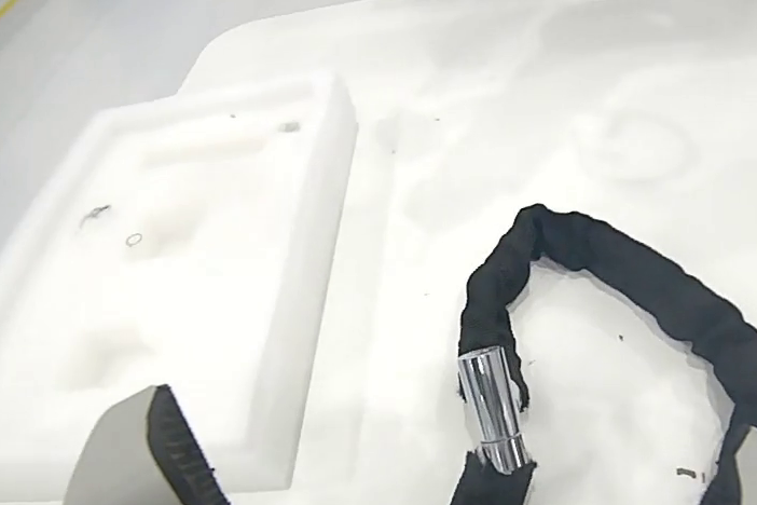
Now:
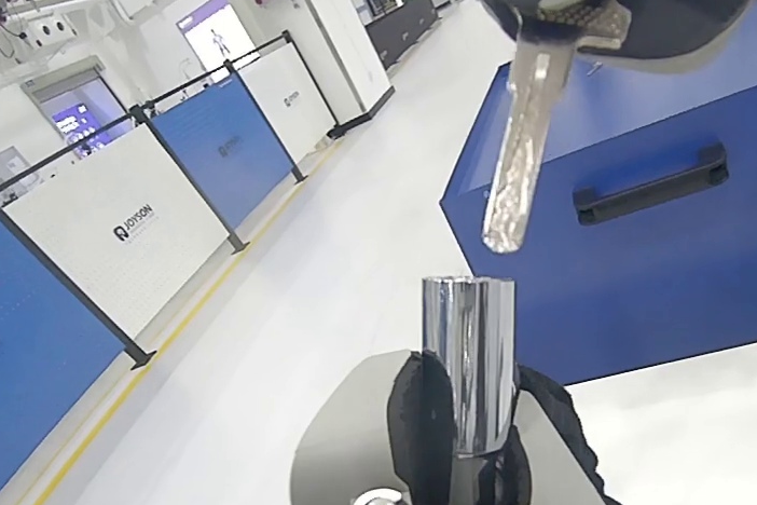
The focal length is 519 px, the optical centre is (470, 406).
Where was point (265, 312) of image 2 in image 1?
[84, 29]
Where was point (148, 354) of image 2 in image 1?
out of view
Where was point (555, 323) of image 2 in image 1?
out of view
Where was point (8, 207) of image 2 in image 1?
out of view
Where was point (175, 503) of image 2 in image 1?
out of view
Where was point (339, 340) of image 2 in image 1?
[182, 66]
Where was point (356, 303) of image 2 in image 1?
[205, 27]
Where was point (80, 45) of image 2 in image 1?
out of view
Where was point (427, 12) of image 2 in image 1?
out of view
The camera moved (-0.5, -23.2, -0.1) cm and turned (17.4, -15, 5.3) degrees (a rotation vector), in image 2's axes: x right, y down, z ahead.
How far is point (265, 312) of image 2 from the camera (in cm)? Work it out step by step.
In image 1: (84, 29)
Lens distortion: too large to triangulate
Depth by eye ≈ 290.9 cm
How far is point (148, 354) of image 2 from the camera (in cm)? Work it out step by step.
In image 1: out of view, so can't triangulate
Depth by eye ≈ 323.4 cm
